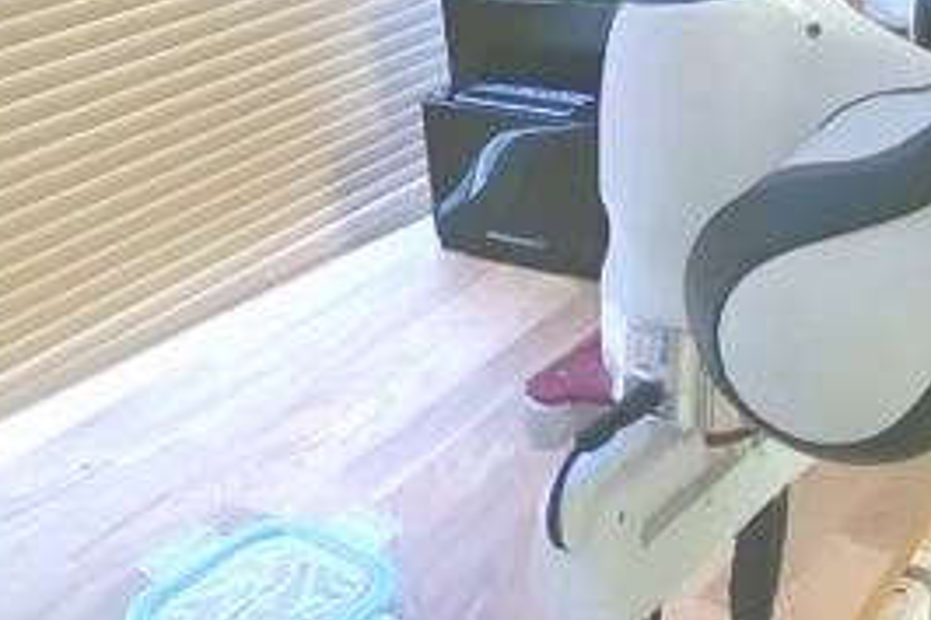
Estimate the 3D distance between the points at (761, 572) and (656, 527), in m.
0.134
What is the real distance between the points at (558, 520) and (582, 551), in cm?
1.8
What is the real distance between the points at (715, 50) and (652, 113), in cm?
3.3
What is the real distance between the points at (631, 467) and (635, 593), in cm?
5.7
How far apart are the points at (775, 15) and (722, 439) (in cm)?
17.9
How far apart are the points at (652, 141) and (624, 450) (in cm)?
12.4
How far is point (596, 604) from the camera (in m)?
0.539
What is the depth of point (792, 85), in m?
0.494
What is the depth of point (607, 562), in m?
0.533
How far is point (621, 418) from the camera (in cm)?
54.0
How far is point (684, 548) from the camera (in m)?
0.583
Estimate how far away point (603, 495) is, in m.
0.529
